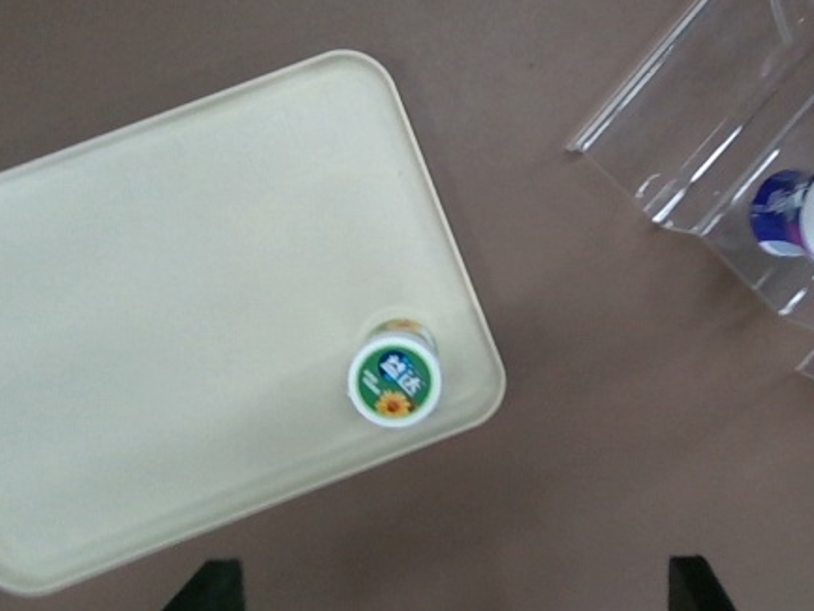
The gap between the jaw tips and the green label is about 272mm.
